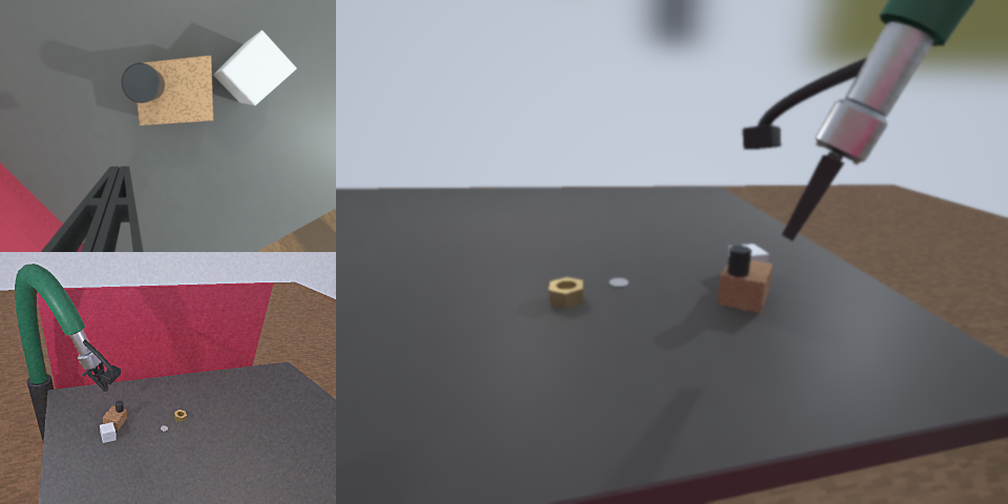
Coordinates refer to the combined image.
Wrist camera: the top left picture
Estimate the distance from the camera to the cube at (x=255, y=70). Report lengths in m. 0.13 m
closest to cam between the box at (x=181, y=93) and the cylinder at (x=142, y=83)? the cylinder
quick check: the spot at (x=25, y=117) or the spot at (x=312, y=227) closer to cam? the spot at (x=25, y=117)
Which of the spot at (x=307, y=85) and the spot at (x=154, y=214) is the camera farther from? the spot at (x=154, y=214)
Quick sanity check: the spot at (x=190, y=193) more than 0.31 m out from the camera? Yes or no? no
Which of these is closer to the viewer: the spot at (x=104, y=86) or the spot at (x=168, y=68)? the spot at (x=168, y=68)
